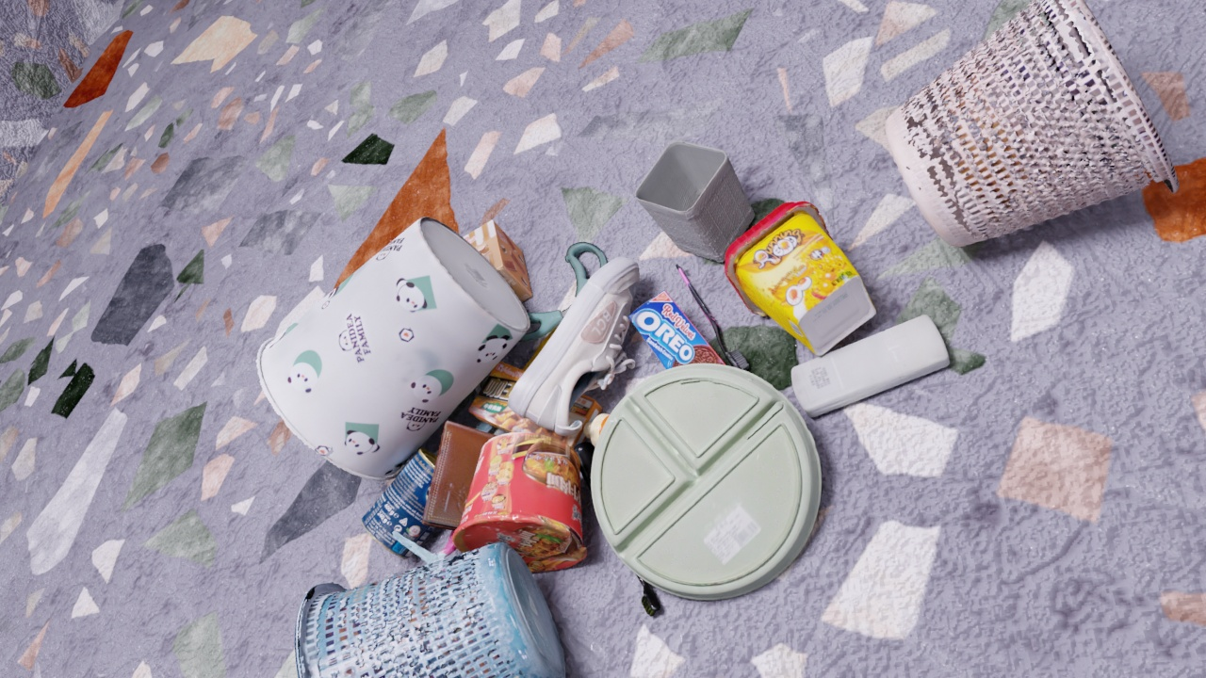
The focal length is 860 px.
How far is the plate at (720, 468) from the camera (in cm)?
83.6
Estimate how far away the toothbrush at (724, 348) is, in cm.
99.6
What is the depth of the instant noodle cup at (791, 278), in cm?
89.0
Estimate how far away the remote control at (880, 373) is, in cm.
86.0
